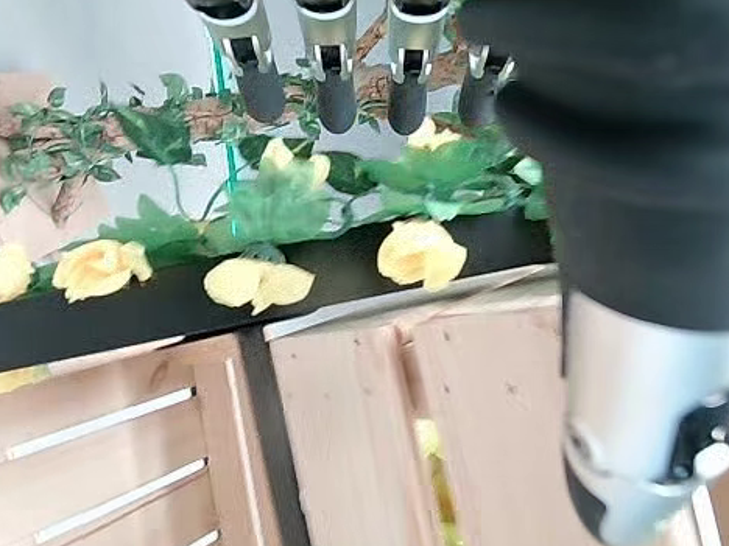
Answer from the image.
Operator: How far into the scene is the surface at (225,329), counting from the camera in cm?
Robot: Close to 17.1 cm.
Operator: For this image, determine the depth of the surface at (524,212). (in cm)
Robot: Maybe 13.9 cm.
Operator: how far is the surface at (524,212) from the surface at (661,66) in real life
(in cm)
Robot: Somewhere around 9.7 cm.
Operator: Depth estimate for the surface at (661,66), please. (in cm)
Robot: I'd estimate 4.4 cm.
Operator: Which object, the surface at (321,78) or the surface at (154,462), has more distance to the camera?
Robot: I'd go with the surface at (154,462).
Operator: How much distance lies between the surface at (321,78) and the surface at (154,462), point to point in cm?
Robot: Estimated: 37.8 cm.
